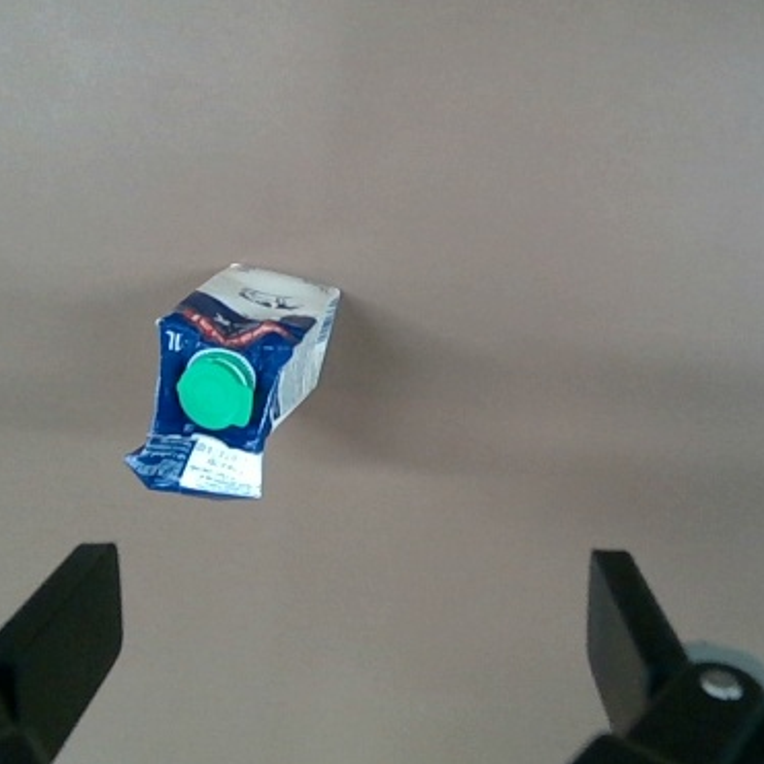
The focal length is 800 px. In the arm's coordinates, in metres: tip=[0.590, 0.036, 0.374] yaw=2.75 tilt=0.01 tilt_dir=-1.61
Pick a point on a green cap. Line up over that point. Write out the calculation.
Green cap: pixel (215, 388)
Where the gripper would land: (395, 308)
Error right in the picture ≈ -0.073 m
Error up in the picture ≈ -0.005 m
Picture right, in the arm's axes = (cos(yaw), sin(yaw)) = (cos(2.75), sin(2.75)) = (-0.924, 0.382)
Picture up, in the arm's axes = (-sin(yaw), cos(yaw)) = (-0.382, -0.924)
Move = error right × picture right + error up × picture up = -0.073 × (-0.924, 0.382) + (-0.005) × (-0.382, -0.924) = (0.069, -0.023) m
New position = tip + move = (0.590, 0.036) + (0.069, -0.023) = (0.659, 0.013) m
Distance to move = √(0.069² + (-0.023)²) = 0.073 m
Lined up before the move (within 0.02 m)? 0.073 ≥ 0.02, so no
